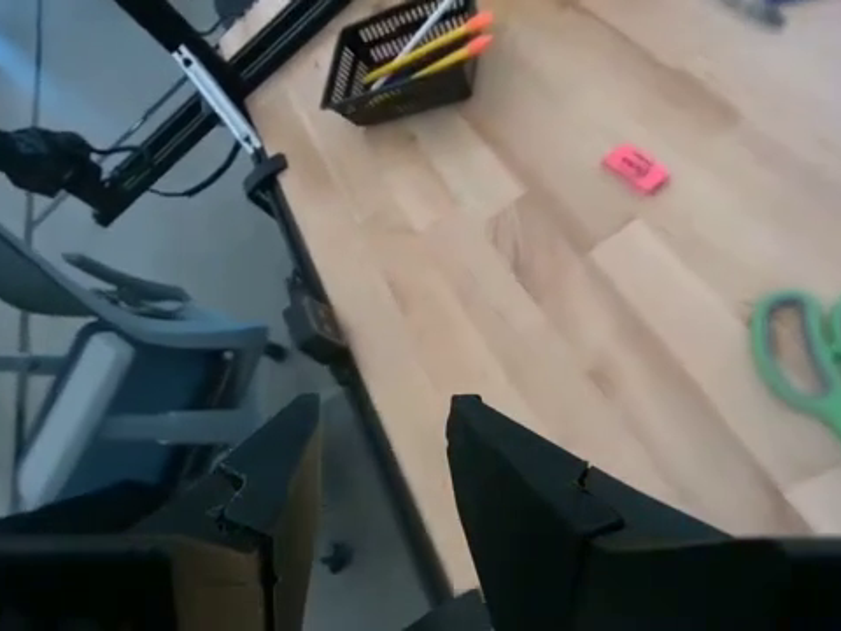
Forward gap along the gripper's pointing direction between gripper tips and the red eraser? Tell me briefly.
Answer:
Still 32.4 cm.
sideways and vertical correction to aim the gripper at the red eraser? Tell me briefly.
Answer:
The offset is 21.3 cm right and 0.9 cm up.
